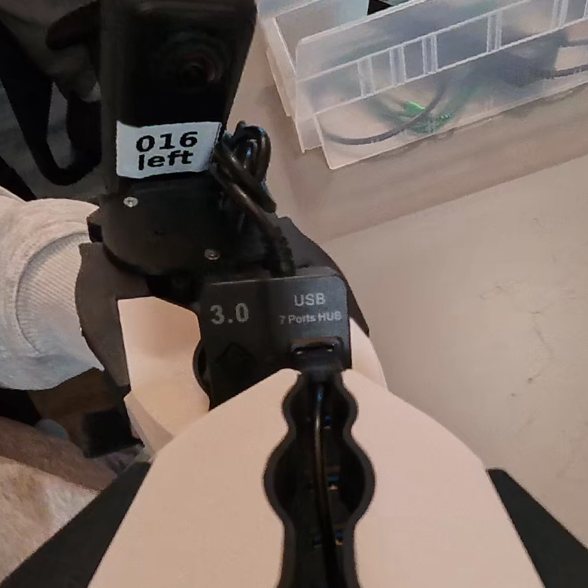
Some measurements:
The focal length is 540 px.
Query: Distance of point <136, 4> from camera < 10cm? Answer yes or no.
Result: No.
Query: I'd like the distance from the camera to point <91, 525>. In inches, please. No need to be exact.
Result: About 3in.
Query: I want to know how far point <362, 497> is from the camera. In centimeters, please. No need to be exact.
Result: About 9cm.
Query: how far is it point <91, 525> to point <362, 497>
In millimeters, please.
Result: About 45mm.
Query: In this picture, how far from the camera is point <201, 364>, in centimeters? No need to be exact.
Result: About 19cm.
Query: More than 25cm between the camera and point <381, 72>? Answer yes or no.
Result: Yes.
